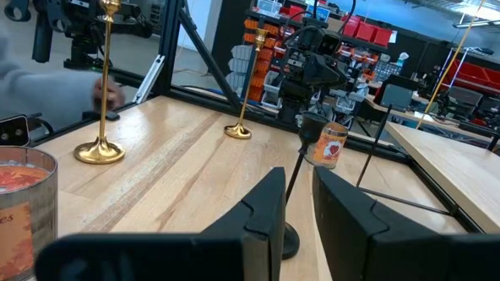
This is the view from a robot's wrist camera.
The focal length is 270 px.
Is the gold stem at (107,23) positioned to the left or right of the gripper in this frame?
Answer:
left
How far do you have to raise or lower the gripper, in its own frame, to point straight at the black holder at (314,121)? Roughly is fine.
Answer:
down: 0.04 m
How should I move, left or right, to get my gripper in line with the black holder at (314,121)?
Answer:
right
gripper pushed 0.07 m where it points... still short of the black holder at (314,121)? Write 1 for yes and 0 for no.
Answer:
1
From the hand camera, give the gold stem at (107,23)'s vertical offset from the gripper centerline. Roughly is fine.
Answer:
up: 0.06 m
